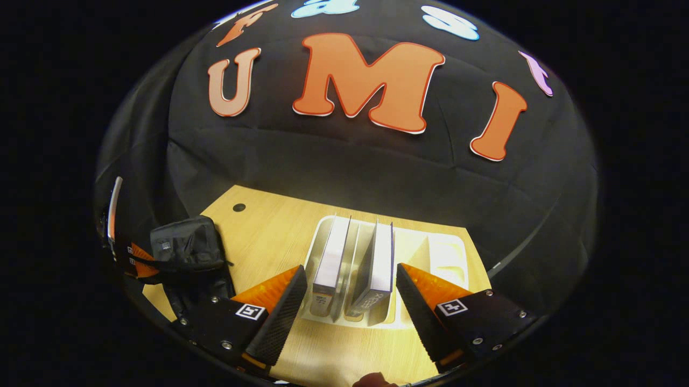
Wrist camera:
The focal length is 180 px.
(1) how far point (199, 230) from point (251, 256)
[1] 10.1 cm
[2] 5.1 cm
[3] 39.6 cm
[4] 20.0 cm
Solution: 4
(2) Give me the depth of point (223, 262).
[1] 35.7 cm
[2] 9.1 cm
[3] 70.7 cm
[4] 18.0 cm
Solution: 1
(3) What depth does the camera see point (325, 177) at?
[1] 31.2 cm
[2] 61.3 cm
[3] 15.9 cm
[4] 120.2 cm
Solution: 2
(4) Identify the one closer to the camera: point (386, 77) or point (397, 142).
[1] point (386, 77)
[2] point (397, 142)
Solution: 1
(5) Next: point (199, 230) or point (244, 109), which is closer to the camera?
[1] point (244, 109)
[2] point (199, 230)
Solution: 2
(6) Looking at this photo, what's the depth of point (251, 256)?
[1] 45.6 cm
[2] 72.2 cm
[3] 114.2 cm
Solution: 1
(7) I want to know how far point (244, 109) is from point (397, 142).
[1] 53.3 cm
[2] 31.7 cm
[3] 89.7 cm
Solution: 1
